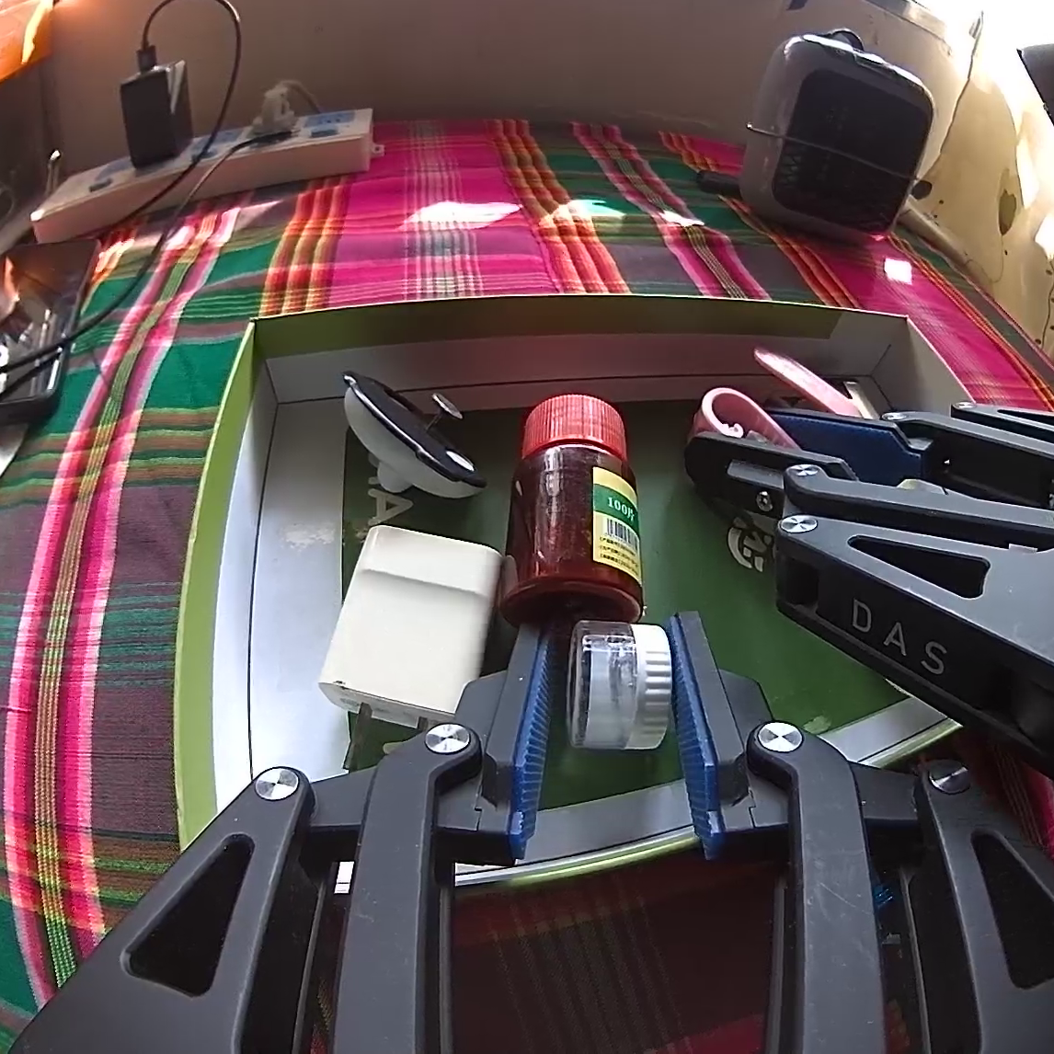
Suppose a sheet of paper hides the photo's right half. Would most of the shallow green-rimmed box located at <221, 457> be hidden?
no
Suppose a haze effect is added that grows stronger toward the top of the picture; which of the white lid located at <655, 688> or the red-capped brown bottle located at <574, 502> looks hazier?
the red-capped brown bottle
Which way must the camera pan, left or right, for the shallow green-rimmed box located at <221, 457> to arrive at the middle of the frame?
left
Looking from the camera, should the label 'the white plug cube located at <410, 622> is on the right of the white lid located at <655, 688>' be rejected?
yes
